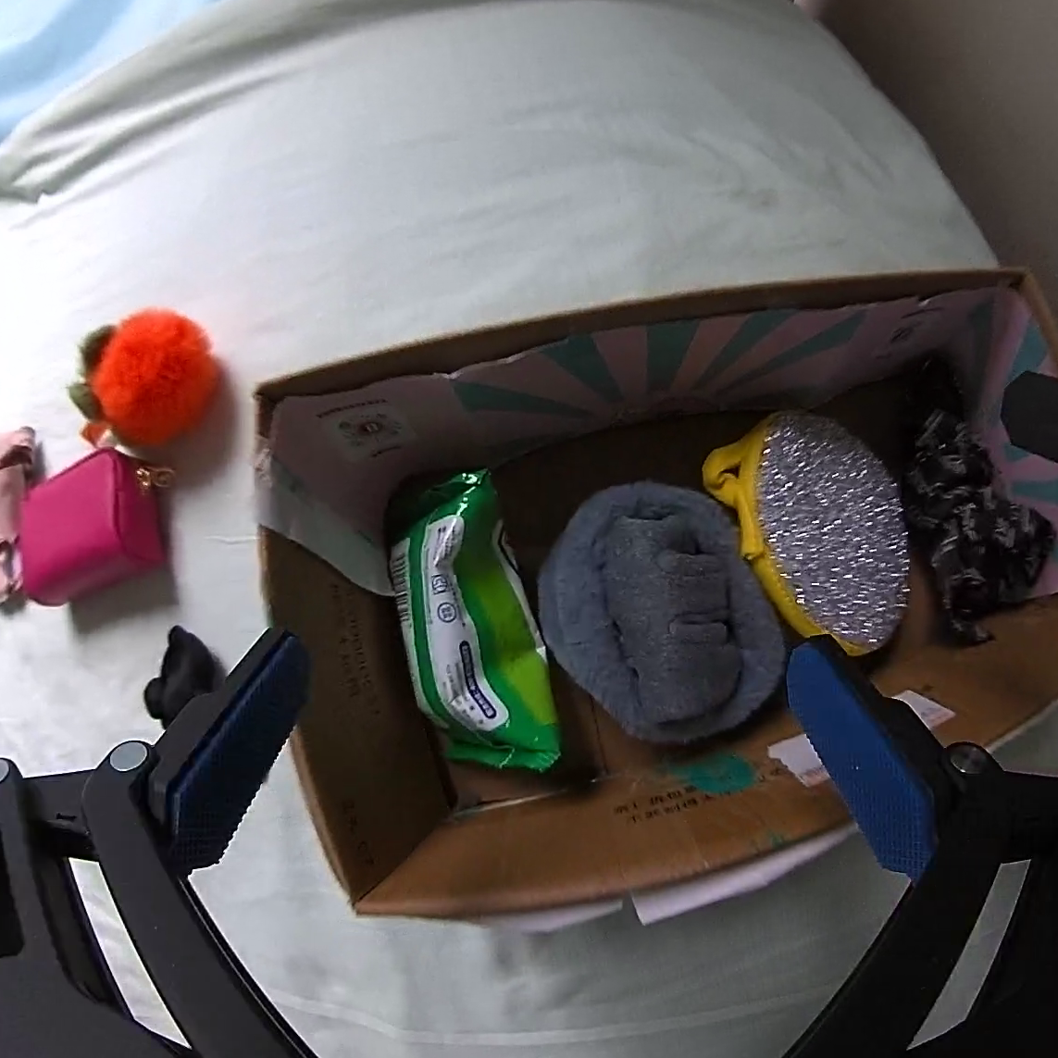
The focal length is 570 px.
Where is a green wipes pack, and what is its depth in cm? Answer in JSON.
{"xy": [473, 627], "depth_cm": 18.3}
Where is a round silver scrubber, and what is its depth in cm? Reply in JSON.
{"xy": [829, 529], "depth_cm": 19.2}
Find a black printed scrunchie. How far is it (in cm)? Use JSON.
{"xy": [968, 525], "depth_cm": 19.4}
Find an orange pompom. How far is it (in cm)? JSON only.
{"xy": [154, 377], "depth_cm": 21.7}
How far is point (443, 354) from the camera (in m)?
0.163
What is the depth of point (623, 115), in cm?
30.2
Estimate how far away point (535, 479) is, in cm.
24.3
